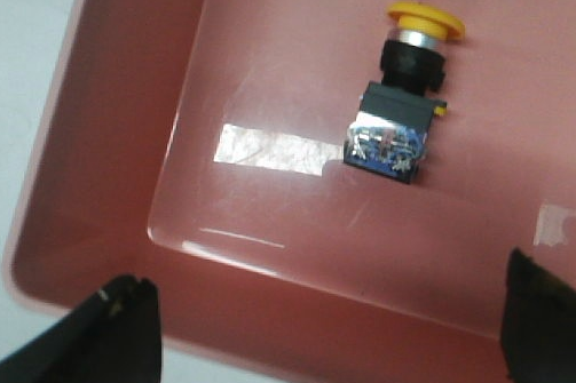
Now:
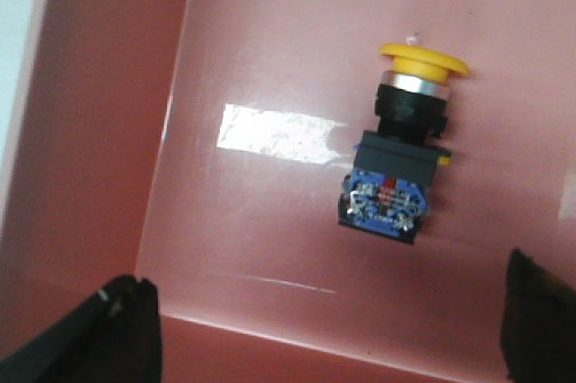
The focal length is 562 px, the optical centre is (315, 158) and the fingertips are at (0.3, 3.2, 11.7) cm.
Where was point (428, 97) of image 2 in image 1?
[429, 51]
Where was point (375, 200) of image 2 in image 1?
[376, 143]
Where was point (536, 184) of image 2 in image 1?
[521, 142]
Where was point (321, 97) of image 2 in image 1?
[331, 54]
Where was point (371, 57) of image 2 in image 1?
[379, 21]
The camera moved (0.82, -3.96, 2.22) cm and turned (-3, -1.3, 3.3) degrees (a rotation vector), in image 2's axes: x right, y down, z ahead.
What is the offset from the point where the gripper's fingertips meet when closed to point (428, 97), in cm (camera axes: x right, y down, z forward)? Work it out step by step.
In image 1: (429, 51)
Lens distortion: small
With the camera's turn undone = (429, 51) rotated by (3, 1.3, -3.3) degrees = (436, 13)
Parallax in y = 13 - 97 = -84 px
Pixels from centre = 13 - 158 = -145 px
Depth = (focal length * move down - pixels from centre * move ahead) / parallax = (562 * (-3.96) - (-145) * 2.22) / (-84) = (-2225.52 - (-321.9)) / (-84) = -1903.62 / (-84) = 22.7 cm
Right of the camera = (x - centre x) * depth / focal length = (428 - 315) * 22.7 / 562 = 4.6 cm
Down from the camera = (y - centre y) * depth / focal length = (97 - 158) * 22.7 / 562 = -2.5 cm
Offset = (right, down, depth) - fingertips = (4.6, -2.5, 22.7) - (0.3, 3.2, 11.7) = (4.3, -5.7, 11.0) cm
Between the fingers? no
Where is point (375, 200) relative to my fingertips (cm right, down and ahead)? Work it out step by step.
In image 1: (376, 143)
Lens distortion: small
With the camera's turn undone = (376, 143) rotated by (3, 1.3, -3.3) degrees = (387, 110)
Parallax in y = 110 - 200 = -90 px
Pixels from centre = 110 - 158 = -48 px
Depth = (focal length * move down - pixels from centre * move ahead) / parallax = (562 * (-3.96) - (-48) * 2.22) / (-90) = (-2225.52 - (-106.56)) / (-90) = -2118.96 / (-90) = 23.5 cm
Right of the camera = (x - centre x) * depth / focal length = (375 - 315) * 23.5 / 562 = 2.5 cm
Down from the camera = (y - centre y) * depth / focal length = (200 - 158) * 23.5 / 562 = 1.8 cm
Offset = (right, down, depth) - fingertips = (2.5, 1.8, 23.5) - (0.3, 3.2, 11.7) = (2.2, -1.4, 11.8) cm
Between the fingers? no
